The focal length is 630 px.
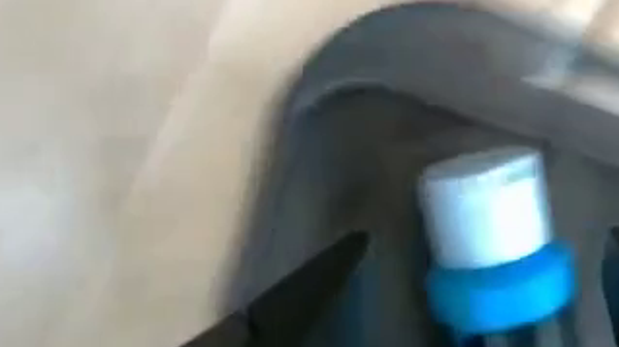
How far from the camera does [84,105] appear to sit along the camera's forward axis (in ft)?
0.52

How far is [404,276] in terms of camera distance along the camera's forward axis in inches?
6.59

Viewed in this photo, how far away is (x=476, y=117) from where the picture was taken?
16.4 centimetres

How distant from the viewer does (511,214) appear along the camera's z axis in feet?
0.44

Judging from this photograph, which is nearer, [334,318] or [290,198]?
[334,318]

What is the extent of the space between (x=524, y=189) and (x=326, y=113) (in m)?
0.05

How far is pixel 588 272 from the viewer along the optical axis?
6.73 inches

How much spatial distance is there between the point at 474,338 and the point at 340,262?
0.06 meters

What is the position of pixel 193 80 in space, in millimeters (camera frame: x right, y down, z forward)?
(-27, -22, 158)

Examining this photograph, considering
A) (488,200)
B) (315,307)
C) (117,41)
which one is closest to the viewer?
(315,307)

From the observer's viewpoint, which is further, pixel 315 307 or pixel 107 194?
pixel 107 194

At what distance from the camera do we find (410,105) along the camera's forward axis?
0.534 feet

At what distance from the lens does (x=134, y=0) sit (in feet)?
0.51

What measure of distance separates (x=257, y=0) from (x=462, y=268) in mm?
81

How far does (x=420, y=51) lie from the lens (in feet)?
0.53

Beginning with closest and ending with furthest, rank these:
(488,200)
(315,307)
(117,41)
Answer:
(315,307) < (488,200) < (117,41)

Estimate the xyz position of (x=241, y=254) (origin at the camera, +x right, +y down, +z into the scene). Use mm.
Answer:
(-16, 20, 165)

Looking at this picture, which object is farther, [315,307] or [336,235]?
[336,235]

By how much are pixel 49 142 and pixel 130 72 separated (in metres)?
0.02

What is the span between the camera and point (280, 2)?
0.516 feet

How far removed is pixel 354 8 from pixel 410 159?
0.137 feet

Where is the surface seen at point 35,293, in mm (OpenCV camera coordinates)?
(-62, 28, 163)
